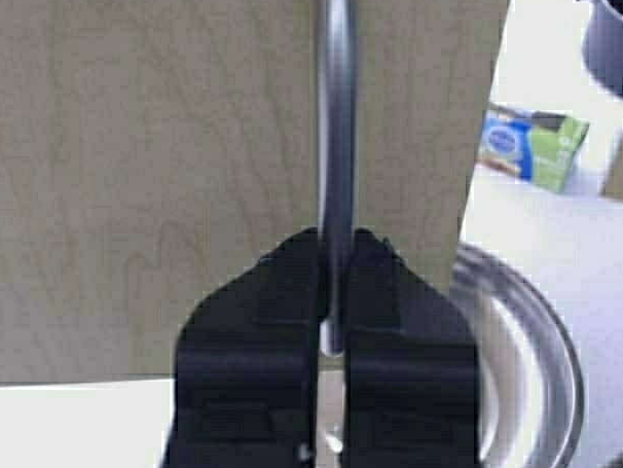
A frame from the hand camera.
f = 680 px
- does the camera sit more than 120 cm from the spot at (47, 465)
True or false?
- false
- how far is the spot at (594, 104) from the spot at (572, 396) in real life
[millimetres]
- approx. 426 mm
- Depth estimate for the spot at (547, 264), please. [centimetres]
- approx. 65.2 cm
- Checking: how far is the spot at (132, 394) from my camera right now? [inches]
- approx. 22.2 in
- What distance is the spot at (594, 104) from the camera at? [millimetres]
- approx. 826 mm
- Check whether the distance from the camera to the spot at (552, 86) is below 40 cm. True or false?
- false
